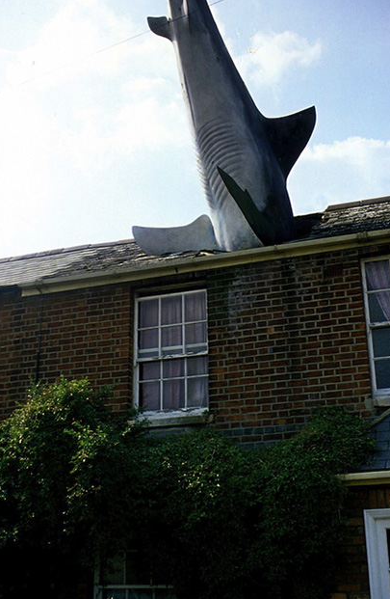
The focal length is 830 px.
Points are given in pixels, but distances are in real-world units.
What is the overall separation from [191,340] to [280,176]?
297 centimetres

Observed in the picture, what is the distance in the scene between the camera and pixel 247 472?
27.8ft

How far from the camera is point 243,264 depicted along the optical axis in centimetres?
1024

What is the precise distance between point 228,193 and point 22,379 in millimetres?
3705

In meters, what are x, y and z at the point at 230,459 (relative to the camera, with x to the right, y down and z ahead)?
(0.37, 1.64, 8.59)

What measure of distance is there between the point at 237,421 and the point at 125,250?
3931 mm

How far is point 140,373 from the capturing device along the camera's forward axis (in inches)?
412

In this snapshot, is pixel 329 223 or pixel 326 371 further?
pixel 329 223

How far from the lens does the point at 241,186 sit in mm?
11240

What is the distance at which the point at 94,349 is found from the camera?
1060 cm

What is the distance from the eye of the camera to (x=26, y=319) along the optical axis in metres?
11.2

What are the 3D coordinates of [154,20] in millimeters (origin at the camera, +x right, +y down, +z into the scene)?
(-595, -4084, 11944)

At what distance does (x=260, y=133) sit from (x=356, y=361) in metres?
4.06

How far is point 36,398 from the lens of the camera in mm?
9292

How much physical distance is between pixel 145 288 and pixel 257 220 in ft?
5.54

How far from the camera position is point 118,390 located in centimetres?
1025

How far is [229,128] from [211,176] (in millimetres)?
717

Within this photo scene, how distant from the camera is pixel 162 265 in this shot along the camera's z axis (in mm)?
10343

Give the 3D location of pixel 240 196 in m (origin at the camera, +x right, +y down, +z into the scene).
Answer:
(0.57, -1.29, 10.28)

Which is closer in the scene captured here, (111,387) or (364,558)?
(364,558)
